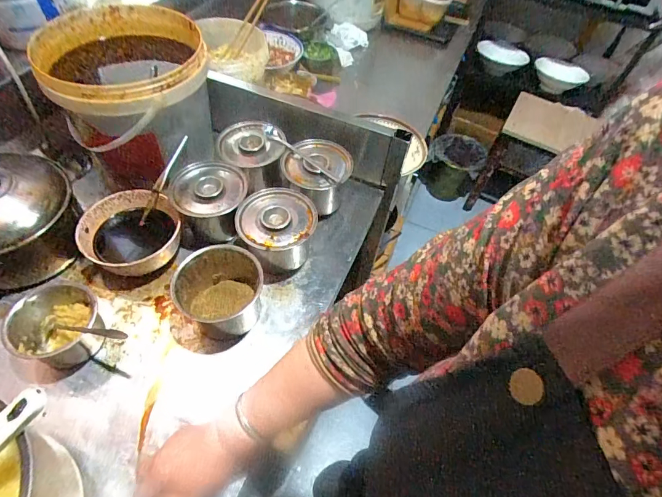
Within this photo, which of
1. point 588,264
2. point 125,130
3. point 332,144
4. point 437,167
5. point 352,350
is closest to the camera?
point 588,264

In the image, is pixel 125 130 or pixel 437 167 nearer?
pixel 125 130

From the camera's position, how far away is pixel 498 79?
5.525 ft

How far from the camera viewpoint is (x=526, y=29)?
1604mm

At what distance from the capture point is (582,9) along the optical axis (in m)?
1.497

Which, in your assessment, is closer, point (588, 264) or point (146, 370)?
point (588, 264)

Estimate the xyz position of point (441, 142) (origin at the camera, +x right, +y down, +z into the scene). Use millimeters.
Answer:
(498, -479, 1736)

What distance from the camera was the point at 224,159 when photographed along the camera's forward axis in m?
0.651

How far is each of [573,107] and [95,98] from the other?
1663 mm

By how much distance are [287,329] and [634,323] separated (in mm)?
464

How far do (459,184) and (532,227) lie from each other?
1.604m

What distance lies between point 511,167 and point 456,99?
15.31 inches

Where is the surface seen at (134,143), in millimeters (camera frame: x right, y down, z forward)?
(-333, -179, 651)

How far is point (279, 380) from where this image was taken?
36.5 centimetres

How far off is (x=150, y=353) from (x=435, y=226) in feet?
4.789

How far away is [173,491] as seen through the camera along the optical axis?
0.381m

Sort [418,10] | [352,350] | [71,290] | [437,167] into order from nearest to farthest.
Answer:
[352,350], [71,290], [418,10], [437,167]

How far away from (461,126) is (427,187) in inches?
14.69

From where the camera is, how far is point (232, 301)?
56.3 cm

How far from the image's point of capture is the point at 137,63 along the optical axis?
73.2cm

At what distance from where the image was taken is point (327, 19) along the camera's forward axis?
4.114ft

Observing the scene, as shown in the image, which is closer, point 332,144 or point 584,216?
point 584,216

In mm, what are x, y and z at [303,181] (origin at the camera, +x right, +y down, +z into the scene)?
(-46, -110, 635)
